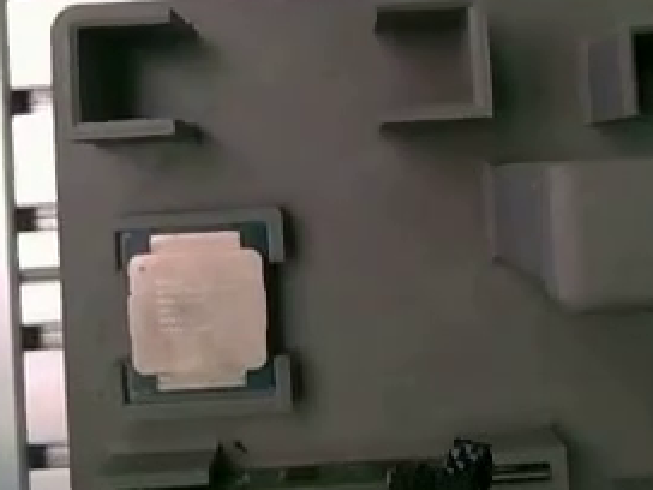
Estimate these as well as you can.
How far from the camera would you say the cpu located at (198, 306) is? No need to be exact. Answer: 31 centimeters
What depth would a depth sensor at the camera report for the grey tray located at (402, 342)? No need to be exact. Answer: 32 centimeters
In the actual world, the cpu located at (198, 306) is how far from the spot at (236, 78)? No need to be exact. Answer: 8 centimeters
Estimate how far from the lens the spot at (358, 255) is. No need to be exact. Answer: 32 centimeters
